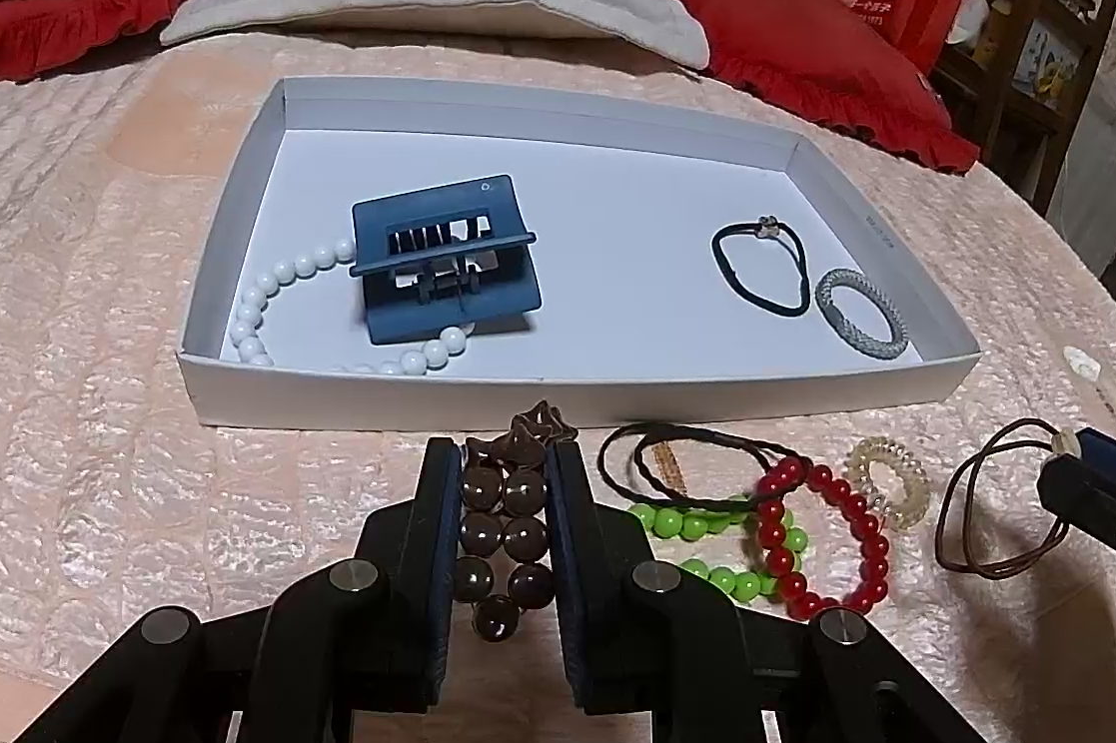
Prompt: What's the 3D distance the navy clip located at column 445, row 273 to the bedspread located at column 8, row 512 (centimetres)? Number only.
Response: 17.5

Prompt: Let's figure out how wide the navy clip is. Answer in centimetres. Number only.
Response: 6.6

